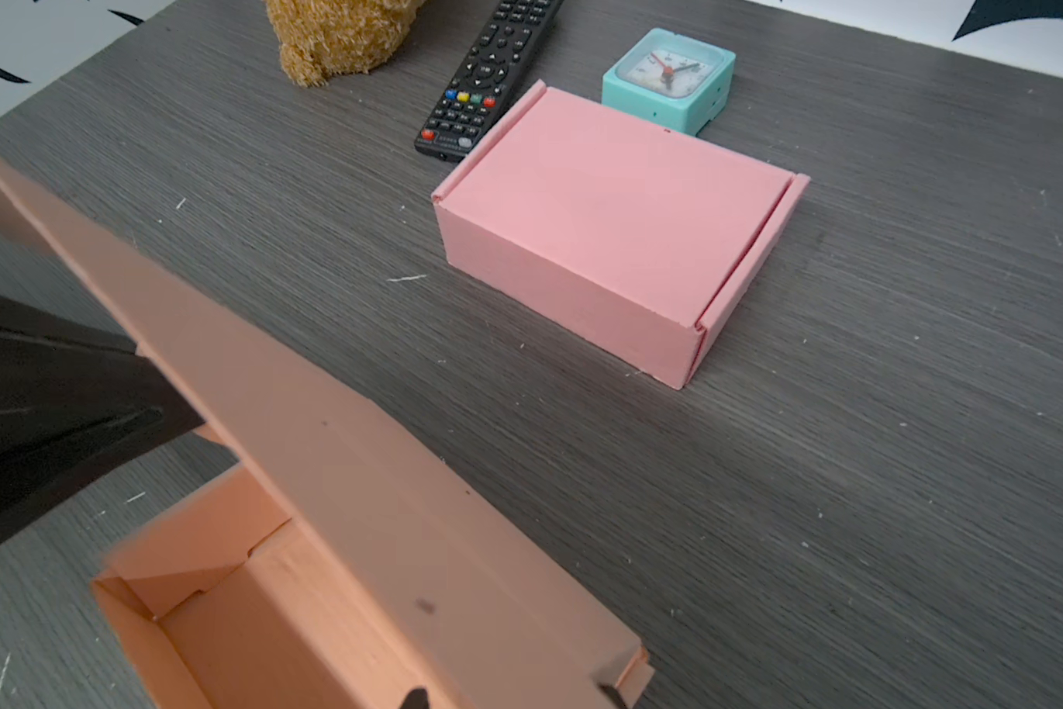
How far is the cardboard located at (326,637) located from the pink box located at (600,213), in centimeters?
I'd say 21.3 cm.
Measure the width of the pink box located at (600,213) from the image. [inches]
That'd be about 4.3 in.
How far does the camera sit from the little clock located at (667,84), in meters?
That's 0.310 m.
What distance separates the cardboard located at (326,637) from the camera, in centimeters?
Somewhere near 20.9 cm.
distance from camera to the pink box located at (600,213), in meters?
Looks like 0.250 m.
